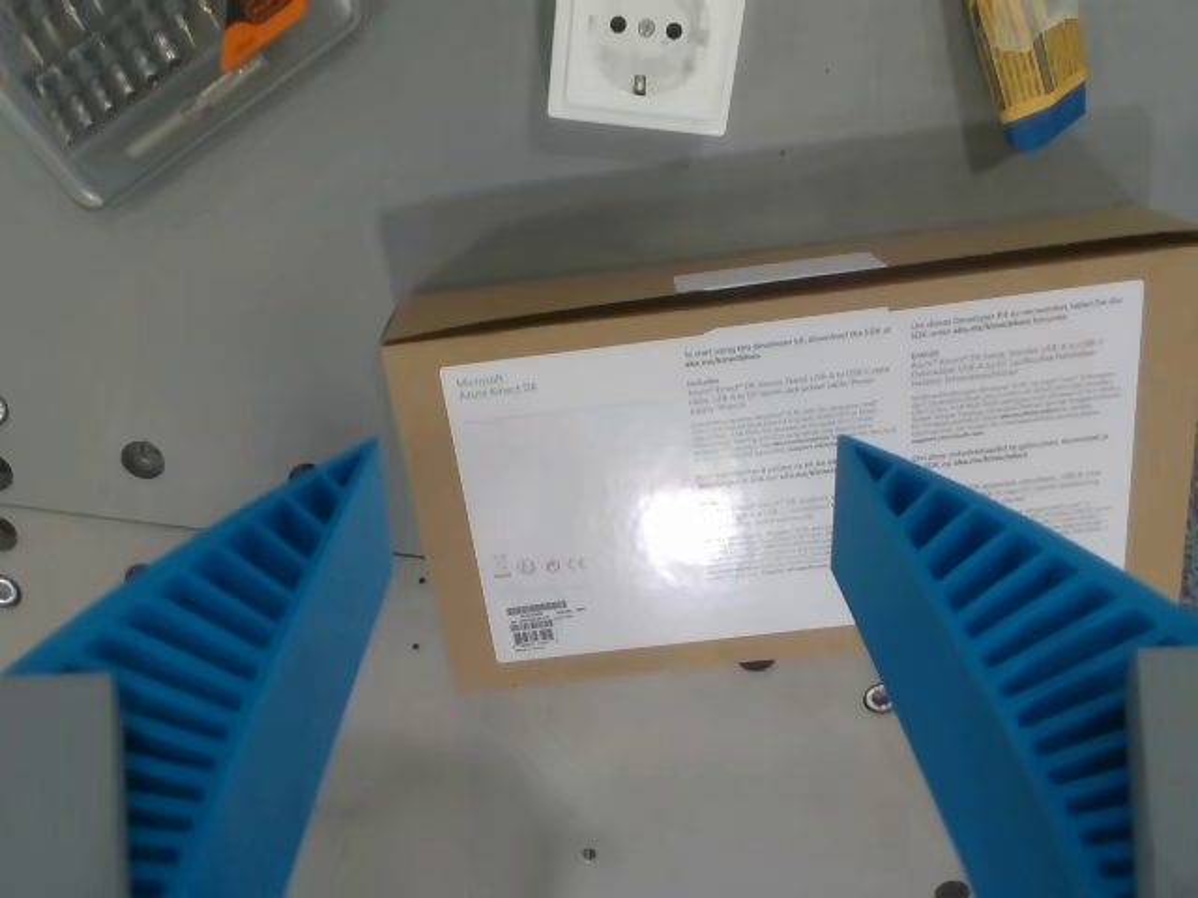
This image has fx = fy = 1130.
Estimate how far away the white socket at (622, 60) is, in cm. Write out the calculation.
Actual size ≈ 6.1 cm
Edges: (550, 56), (735, 68)
Size in the image = √((735 - 550)² + (68 - 56)²) = 185 px
Distance = focal length × actual size / size in the image = 1130 × 6.1 / 185 = 37.3 cm
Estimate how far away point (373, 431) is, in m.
0.48
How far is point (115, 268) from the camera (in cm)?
45.2
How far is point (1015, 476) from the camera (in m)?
0.42
